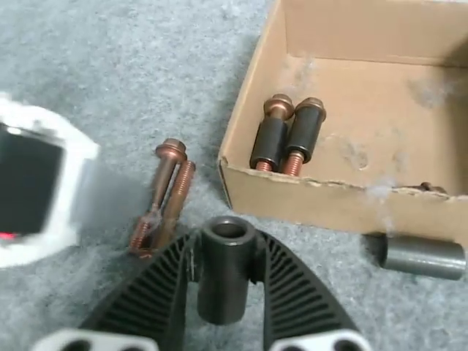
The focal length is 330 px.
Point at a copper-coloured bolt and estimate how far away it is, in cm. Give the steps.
Location: (311, 113)
Endpoints: (290, 133), (316, 140)
Apparent size = √((316 - 290)² + (140 - 133)²) = 27 px
Physical size ≈ 1.8 cm
Depth = focal length × physical size / apparent size = 330 × 1.8 / 27 = 22.0 cm
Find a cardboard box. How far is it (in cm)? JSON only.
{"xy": [382, 61], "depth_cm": 27.1}
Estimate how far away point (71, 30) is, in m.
0.357
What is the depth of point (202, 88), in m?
0.273
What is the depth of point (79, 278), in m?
0.179
